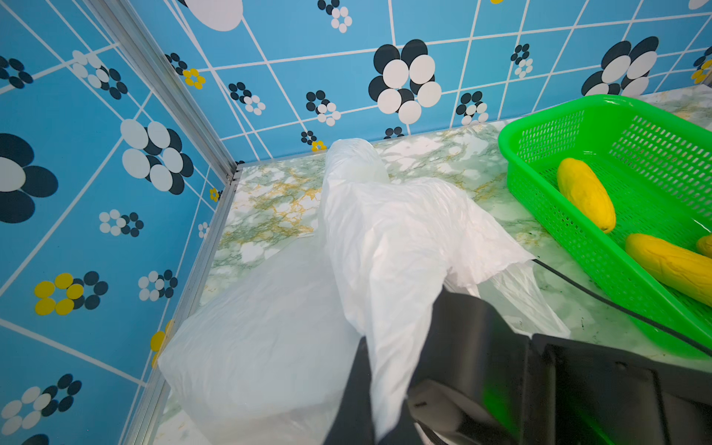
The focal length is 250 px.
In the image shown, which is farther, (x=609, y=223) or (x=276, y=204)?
(x=276, y=204)

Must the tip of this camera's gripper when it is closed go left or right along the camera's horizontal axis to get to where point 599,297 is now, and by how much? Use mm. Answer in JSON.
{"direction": "right", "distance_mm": 300}

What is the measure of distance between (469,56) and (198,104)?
1.897 feet

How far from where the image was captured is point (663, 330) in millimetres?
270

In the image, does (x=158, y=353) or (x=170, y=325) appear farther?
(x=170, y=325)

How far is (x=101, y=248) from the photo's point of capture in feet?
1.15

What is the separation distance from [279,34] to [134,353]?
54.4 centimetres

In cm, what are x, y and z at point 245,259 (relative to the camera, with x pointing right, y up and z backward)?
(-22.4, -8.7, -44.4)

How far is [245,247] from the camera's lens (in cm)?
45.9

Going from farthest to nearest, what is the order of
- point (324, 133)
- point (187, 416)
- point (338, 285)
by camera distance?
point (324, 133) → point (187, 416) → point (338, 285)

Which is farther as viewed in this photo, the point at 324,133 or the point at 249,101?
the point at 324,133

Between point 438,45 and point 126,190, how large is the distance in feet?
1.97

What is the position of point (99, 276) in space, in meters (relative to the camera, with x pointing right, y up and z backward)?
(-0.375, -0.090, -0.343)

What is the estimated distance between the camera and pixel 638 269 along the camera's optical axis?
26.3 centimetres

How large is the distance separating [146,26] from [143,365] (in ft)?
1.71

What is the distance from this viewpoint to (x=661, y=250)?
0.32 m

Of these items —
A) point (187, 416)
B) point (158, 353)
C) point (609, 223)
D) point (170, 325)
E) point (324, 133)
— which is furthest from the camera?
point (324, 133)

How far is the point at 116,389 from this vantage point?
1.136 ft

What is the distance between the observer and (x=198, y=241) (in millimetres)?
528

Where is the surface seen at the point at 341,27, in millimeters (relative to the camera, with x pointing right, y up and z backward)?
(-55, 310, -460)

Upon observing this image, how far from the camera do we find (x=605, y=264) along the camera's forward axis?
30.8 cm

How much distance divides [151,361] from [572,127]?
810 millimetres

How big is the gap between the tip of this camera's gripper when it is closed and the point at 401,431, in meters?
0.04

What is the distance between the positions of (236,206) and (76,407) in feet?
1.07

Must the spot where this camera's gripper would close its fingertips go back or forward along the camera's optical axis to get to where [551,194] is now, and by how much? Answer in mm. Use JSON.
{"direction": "forward", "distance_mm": 243}

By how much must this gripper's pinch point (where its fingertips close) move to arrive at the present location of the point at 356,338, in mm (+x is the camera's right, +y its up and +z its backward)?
(-6, -13, -34)

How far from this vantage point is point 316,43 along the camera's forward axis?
0.47 meters
